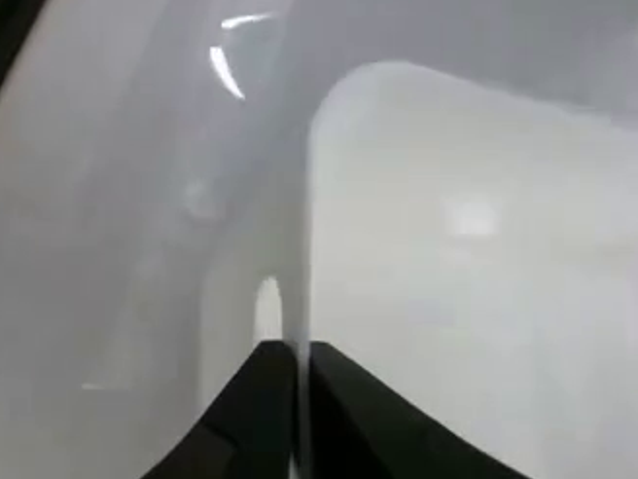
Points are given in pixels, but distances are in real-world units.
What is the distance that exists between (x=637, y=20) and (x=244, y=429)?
1.003 ft

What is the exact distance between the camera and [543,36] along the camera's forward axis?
0.940 feet

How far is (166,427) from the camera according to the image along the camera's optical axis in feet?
0.614

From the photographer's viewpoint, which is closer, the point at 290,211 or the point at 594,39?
the point at 290,211

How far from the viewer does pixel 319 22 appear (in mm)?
249

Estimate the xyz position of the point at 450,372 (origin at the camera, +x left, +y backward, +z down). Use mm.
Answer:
(-43, -214, 44)

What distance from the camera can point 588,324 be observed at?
0.789ft

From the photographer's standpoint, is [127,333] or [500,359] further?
[500,359]

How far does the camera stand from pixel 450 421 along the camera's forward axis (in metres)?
0.210

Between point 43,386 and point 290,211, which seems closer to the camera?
point 43,386

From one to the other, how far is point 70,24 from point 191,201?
0.075 metres

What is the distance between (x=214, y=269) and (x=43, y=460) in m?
0.077

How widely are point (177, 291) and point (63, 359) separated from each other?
0.134 ft

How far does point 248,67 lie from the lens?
0.763ft

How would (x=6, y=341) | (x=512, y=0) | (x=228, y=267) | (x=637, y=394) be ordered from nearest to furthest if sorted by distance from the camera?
(x=6, y=341) → (x=228, y=267) → (x=637, y=394) → (x=512, y=0)

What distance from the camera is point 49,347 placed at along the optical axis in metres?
0.182

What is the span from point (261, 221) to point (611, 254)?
134mm

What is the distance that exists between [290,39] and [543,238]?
118 millimetres

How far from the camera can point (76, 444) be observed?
17.7 cm

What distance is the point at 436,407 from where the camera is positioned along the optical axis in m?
0.210

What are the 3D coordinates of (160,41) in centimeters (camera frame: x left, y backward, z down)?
(5.6, -22.4, -7.0)

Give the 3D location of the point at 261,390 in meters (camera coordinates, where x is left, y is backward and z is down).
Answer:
(0.008, -0.084, 0.020)

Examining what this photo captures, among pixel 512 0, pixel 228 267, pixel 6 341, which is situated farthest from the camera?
pixel 512 0
